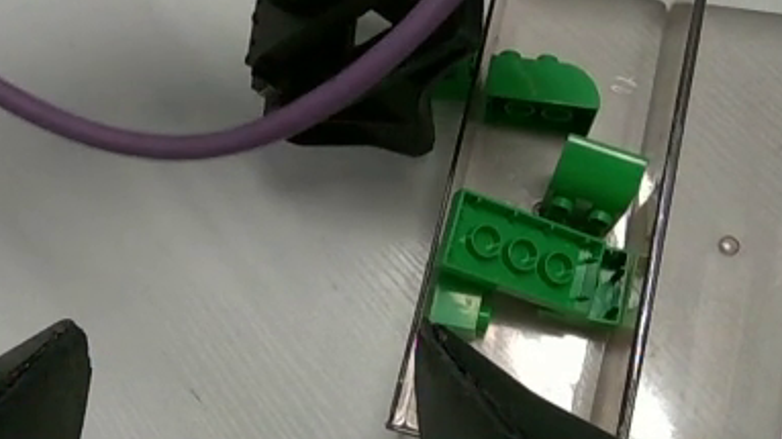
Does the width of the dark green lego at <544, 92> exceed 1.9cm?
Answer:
Yep
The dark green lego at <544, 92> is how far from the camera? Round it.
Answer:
34cm
